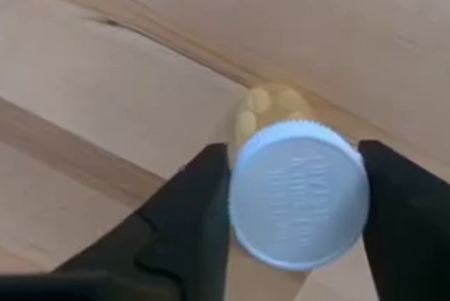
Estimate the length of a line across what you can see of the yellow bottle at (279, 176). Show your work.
Real span: about 2.3 cm
Edge pixels: (231, 176), (366, 176)
Span in pixels = 366 - 231 = 135 px
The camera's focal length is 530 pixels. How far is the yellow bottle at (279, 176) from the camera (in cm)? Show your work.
Distance from the camera = focal length * real span / span in pixels = 530 * 2.3 / 135 = 9.0 cm
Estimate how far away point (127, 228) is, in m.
0.069
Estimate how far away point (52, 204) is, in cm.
16.3
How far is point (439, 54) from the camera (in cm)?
15.6
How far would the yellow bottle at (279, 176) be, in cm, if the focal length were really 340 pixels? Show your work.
Distance from the camera = focal length * real span / span in pixels = 340 * 2.3 / 135 = 5.8 cm
